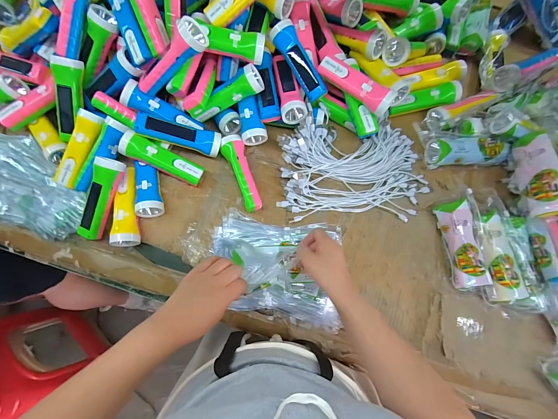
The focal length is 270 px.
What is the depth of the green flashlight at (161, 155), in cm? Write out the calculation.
Opposite edges: (120, 139), (200, 179)
Actual span ≈ 18.4 cm
Span in pixels = √((200 − 120)² + (179 − 139)²) = 89 px
Depth = focal length × actual span / span in pixels = 270 × 18.4 / 89 = 55.8 cm
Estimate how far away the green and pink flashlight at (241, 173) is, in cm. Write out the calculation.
Opposite edges: (228, 135), (251, 212)
Actual span ≈ 16.8 cm
Span in pixels = √((251 − 228)² + (212 − 135)²) = 80 px
Depth = focal length × actual span / span in pixels = 270 × 16.8 / 80 = 56.7 cm
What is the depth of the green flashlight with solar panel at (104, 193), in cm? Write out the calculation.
Opposite edges: (111, 159), (91, 240)
Actual span ≈ 16.3 cm
Span in pixels = √((111 − 91)² + (240 − 159)²) = 83 px
Depth = focal length × actual span / span in pixels = 270 × 16.3 / 83 = 53.0 cm
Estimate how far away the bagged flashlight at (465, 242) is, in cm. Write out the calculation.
Opposite edges: (450, 201), (474, 288)
Actual span ≈ 17.8 cm
Span in pixels = √((474 − 450)² + (288 − 201)²) = 90 px
Depth = focal length × actual span / span in pixels = 270 × 17.8 / 90 = 53.4 cm
